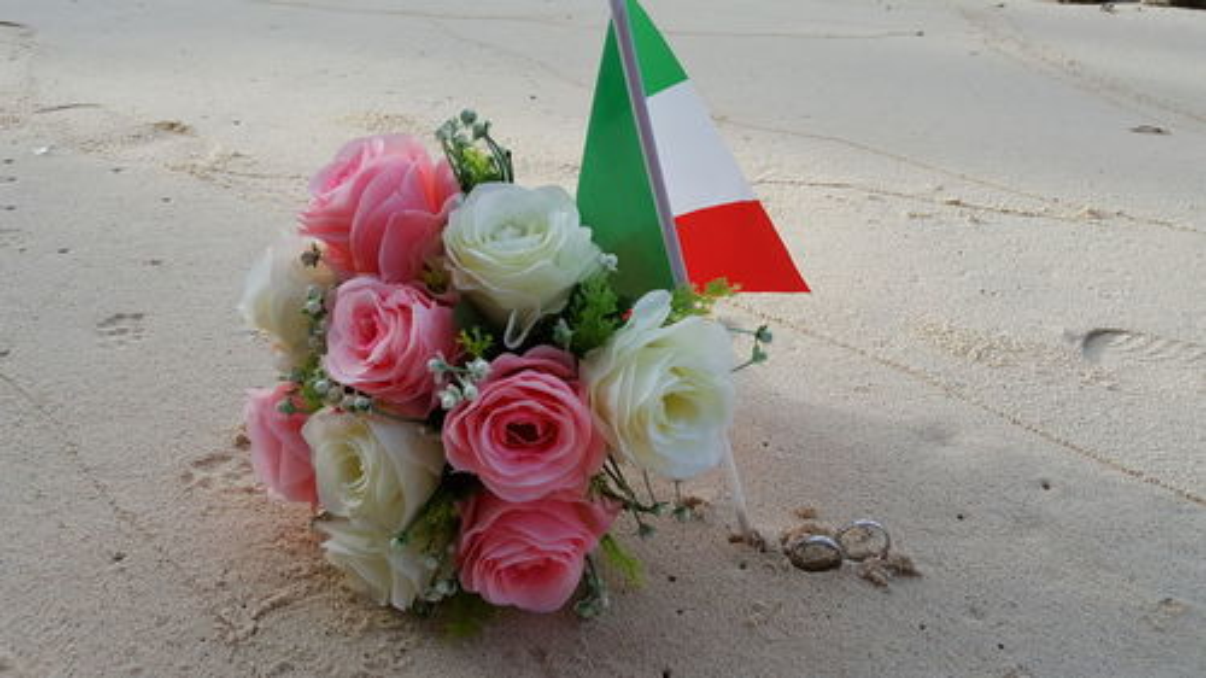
Query: Depth reading at the pink rose at [527, 428]? Use centimetres. Roughly is fine. Leave out the unit.
Result: 71
Query: Looking at this photo, what's the depth of point [565, 503]? Use centimetres. Roughly is fine. Leave out the unit.
Result: 72
Query: Along the viewing direction, how far away is the pair of wedding rings at [840, 546]? Use centimetres. Roughly is fine. Leave out the unit.
Result: 80
